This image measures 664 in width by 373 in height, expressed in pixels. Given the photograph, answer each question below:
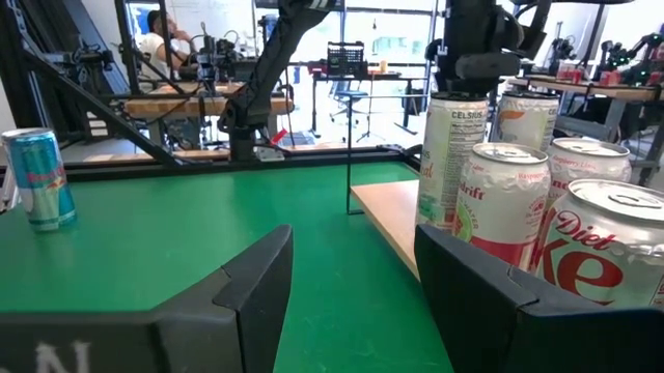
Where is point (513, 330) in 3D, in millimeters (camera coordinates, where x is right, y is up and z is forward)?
(32, -26, 60)

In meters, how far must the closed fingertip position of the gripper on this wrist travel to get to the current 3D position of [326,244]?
0.355

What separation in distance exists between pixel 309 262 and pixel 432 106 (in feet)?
0.756

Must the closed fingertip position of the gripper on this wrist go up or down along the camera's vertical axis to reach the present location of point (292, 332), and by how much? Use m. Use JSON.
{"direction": "down", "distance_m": 0.116}

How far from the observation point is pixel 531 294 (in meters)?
0.063

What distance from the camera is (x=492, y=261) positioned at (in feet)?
0.255

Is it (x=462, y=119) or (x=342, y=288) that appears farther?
(x=342, y=288)

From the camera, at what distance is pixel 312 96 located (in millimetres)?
3303

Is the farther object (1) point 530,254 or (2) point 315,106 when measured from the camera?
(2) point 315,106

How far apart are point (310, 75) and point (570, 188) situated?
320.7 centimetres

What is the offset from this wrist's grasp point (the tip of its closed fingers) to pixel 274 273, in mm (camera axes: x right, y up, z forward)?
(-24, -2, -29)

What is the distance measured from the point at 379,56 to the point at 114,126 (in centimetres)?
329.9

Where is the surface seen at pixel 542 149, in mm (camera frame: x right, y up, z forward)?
(209, 37, 336)

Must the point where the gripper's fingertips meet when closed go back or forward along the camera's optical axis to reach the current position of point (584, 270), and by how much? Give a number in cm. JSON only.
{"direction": "forward", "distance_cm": 6.8}

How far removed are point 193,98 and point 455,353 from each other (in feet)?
5.464

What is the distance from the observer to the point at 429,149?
0.328m

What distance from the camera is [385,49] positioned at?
138.66 inches

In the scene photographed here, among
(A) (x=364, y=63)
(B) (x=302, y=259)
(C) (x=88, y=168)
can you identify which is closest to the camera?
(B) (x=302, y=259)

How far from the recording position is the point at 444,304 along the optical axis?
8.7 centimetres

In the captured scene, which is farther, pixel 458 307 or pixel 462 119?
pixel 462 119

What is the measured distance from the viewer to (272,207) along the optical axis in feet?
1.822

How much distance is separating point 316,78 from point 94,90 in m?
1.936

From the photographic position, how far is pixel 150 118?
151.4 cm

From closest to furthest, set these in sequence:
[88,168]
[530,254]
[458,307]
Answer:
1. [458,307]
2. [530,254]
3. [88,168]

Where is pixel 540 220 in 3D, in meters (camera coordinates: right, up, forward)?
(0.160, -0.026, 0.261)

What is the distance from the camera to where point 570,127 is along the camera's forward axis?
235.5 cm

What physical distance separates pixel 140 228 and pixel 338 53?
2.896m
